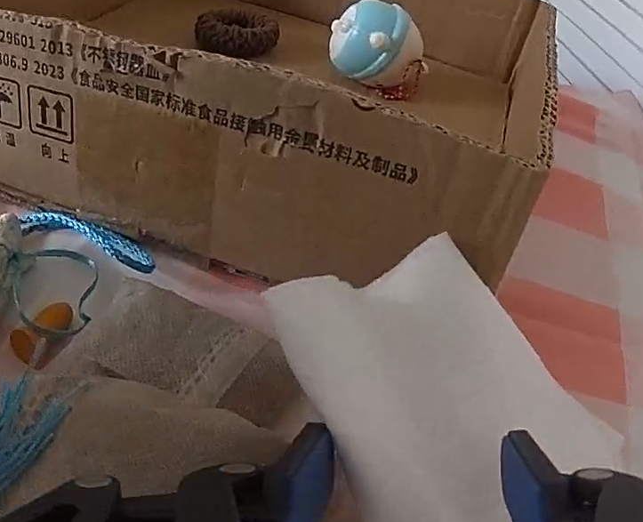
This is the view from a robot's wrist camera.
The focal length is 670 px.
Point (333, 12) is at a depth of 41.6 cm.
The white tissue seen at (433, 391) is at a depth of 14.8 cm.
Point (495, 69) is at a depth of 40.8 cm.
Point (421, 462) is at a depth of 13.7 cm.
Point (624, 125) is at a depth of 42.9 cm.
